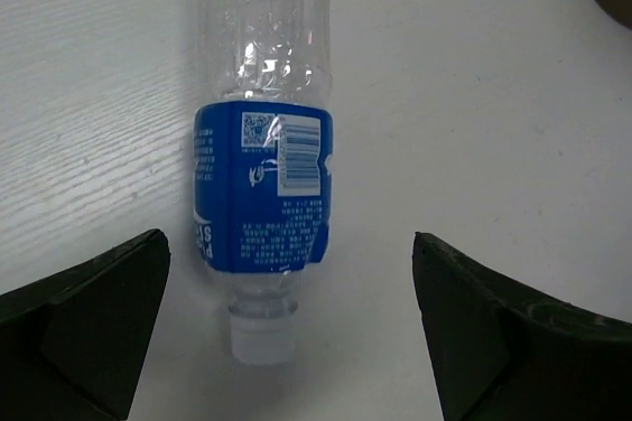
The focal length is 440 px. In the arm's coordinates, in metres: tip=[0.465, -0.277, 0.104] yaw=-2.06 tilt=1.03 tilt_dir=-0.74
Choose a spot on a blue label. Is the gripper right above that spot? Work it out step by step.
Blue label: pixel (262, 189)
Going straight down, the gripper lands at: (264, 240)
Offset right in the picture ≈ -0.002 m
Offset up in the picture ≈ 0.021 m
Picture right, in the arm's axes = (cos(yaw), sin(yaw)) = (cos(-2.06), sin(-2.06)) = (-0.470, -0.883)
Picture up, in the arm's axes = (-sin(yaw), cos(yaw)) = (0.883, -0.470)
Move = offset right × picture right + offset up × picture up = -0.002 × (-0.470, -0.883) + 0.021 × (0.883, -0.470) = (0.019, -0.008) m
Goal = tip + move = (0.465, -0.277) + (0.019, -0.008) = (0.484, -0.285) m
Length of the move = √(0.019² + (-0.008)²) = 0.021 m
Lined up (within 0.02 m)? 0.021 ≥ 0.02, so no
